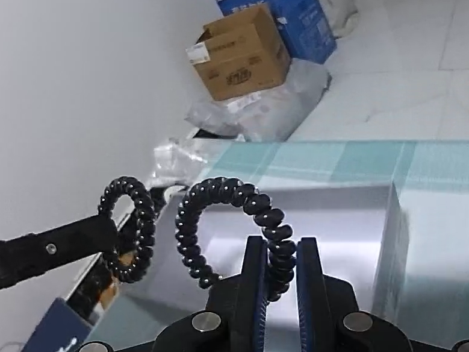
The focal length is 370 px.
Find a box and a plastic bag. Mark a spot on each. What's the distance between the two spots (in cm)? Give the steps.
Box: at (241, 55), depth: about 110.6 cm
Plastic bag: at (267, 115), depth: about 108.9 cm
Gap in the image plane: about 20.6 cm
Depth gap = 110.6 - 108.9 = 1.7 cm
Total distance = sqrt(gap in the image plane^2 + depth gap^2) = sqrt(20.6^2 + 1.7^2) = 20.7 cm
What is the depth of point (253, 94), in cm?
117.9
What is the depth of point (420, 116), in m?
0.985
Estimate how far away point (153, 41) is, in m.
1.117
